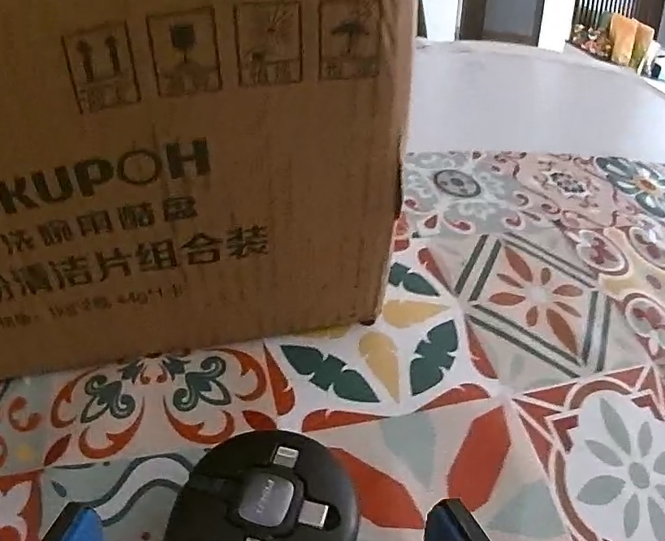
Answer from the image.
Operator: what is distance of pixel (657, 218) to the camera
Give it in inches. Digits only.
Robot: 12.1
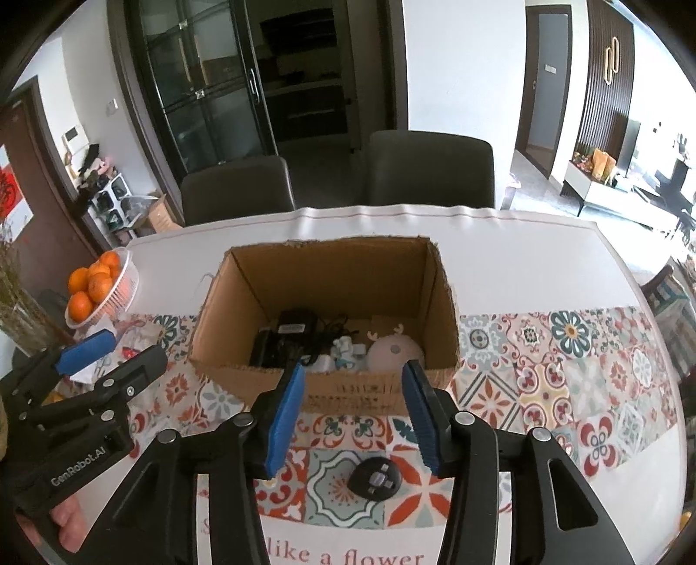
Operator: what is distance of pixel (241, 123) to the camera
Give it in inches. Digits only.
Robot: 46.2
